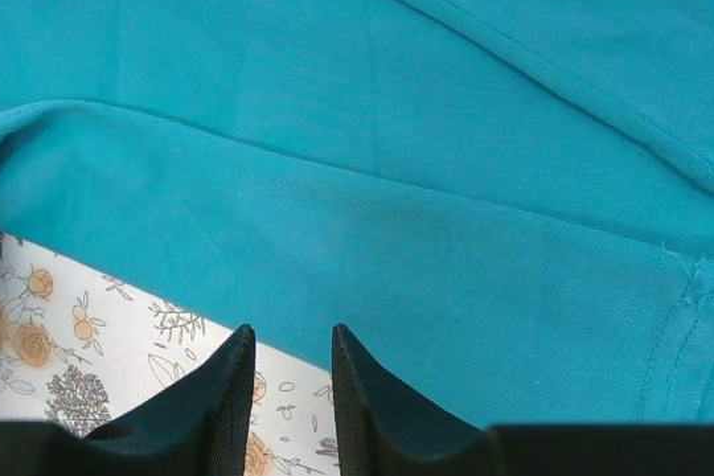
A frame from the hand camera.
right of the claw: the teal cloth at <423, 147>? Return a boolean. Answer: true
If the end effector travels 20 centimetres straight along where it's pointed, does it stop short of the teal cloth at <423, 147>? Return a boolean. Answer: false
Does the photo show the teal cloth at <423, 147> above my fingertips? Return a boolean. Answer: true
